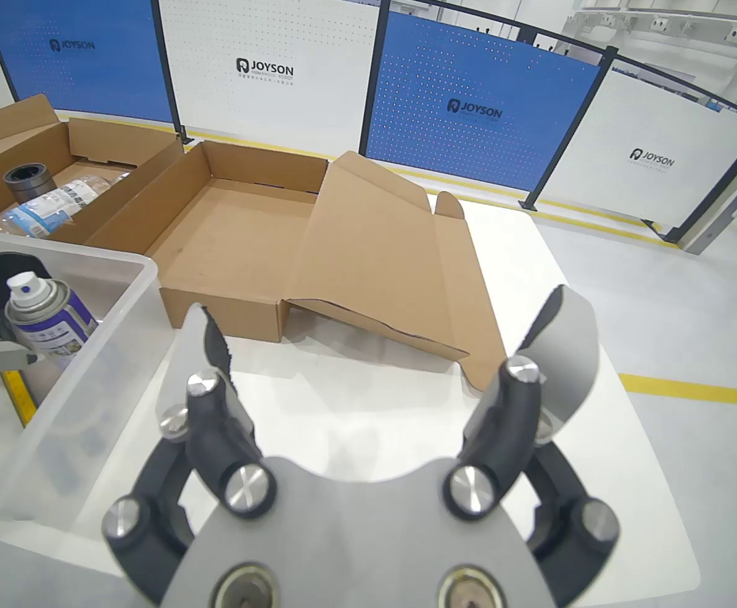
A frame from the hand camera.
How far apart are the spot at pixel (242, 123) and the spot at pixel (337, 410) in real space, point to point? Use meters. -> 2.69
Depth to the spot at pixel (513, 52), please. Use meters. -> 1.76
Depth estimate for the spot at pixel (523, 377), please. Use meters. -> 0.07
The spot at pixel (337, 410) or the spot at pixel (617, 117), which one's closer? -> spot at pixel (337, 410)
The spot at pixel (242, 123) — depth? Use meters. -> 2.25
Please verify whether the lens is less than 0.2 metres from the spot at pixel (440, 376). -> Nope
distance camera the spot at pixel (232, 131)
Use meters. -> 2.30
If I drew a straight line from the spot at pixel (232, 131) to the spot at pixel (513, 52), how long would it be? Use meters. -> 2.14
